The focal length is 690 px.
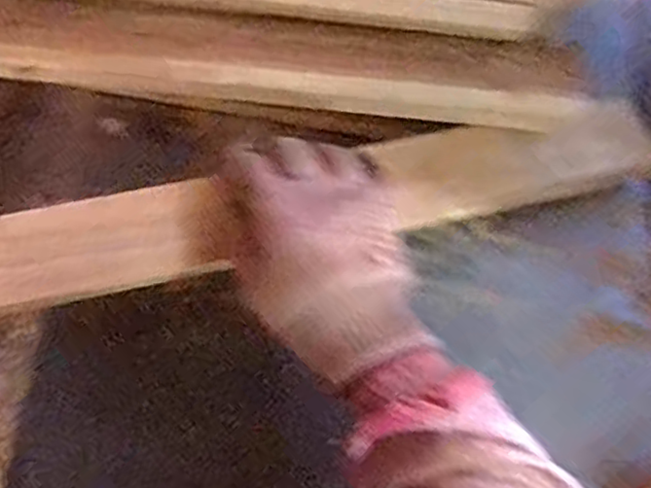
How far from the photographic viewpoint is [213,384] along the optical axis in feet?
1.419

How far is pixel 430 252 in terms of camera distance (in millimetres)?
498

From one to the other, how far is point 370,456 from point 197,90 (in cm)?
29.5

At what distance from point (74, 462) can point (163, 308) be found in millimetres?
107

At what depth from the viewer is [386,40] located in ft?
1.644

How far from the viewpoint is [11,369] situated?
1.318 ft

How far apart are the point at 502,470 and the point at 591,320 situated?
0.211 meters

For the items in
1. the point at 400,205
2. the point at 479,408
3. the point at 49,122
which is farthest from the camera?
the point at 49,122

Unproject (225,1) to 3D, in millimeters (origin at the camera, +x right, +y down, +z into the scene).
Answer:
(-71, -172, 487)

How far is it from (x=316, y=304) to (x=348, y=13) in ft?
0.749

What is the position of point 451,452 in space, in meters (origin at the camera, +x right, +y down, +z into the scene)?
(0.059, 0.099, 0.328)

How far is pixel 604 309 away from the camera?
504 millimetres

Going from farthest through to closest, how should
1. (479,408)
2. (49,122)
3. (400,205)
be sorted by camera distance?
1. (49,122)
2. (400,205)
3. (479,408)

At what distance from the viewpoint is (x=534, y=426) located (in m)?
0.463

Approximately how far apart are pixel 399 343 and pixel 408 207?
0.138m

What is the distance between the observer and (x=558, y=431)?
1.514ft

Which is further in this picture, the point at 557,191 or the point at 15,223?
the point at 557,191

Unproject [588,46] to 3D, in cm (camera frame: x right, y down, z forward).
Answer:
(22.4, -16.9, 59.9)

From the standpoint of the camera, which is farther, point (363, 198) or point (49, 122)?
point (49, 122)

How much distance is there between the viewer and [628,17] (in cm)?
58.4

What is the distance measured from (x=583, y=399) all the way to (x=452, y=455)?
185mm

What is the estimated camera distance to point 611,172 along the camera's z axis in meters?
0.501

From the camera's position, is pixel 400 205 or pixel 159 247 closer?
pixel 159 247
